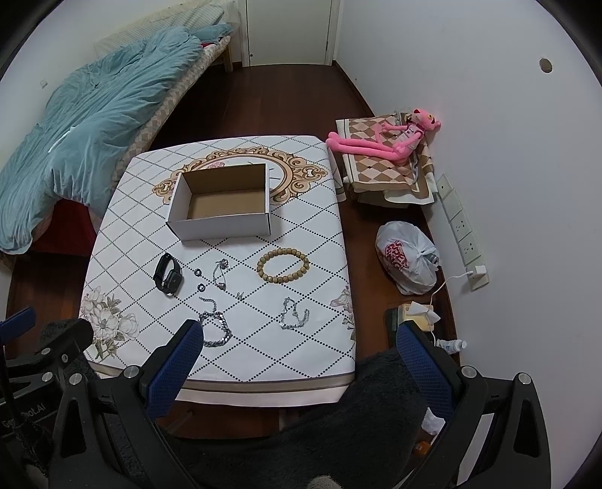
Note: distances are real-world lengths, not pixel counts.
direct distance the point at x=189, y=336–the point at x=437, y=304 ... 94 centimetres
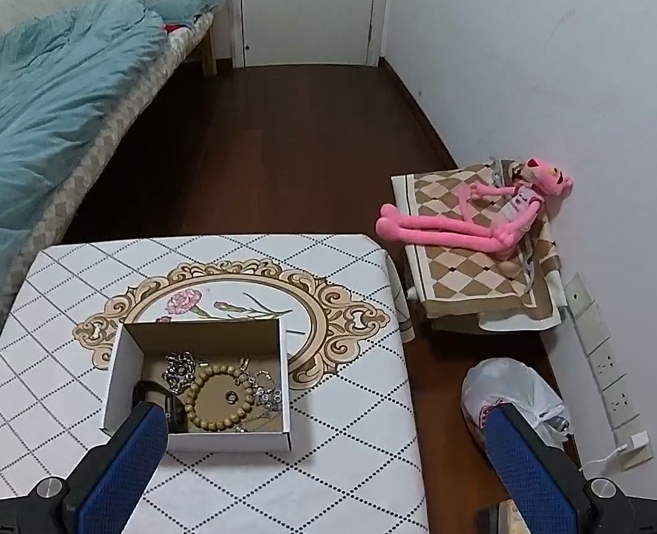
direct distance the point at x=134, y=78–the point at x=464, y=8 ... 113 centimetres
